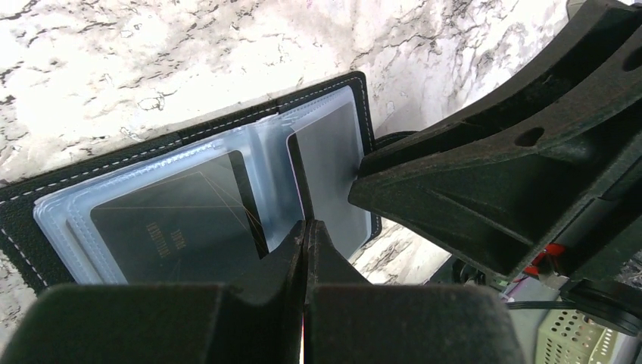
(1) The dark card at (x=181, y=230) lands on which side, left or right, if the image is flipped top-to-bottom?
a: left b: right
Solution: a
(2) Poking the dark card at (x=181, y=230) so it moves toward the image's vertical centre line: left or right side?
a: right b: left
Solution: b
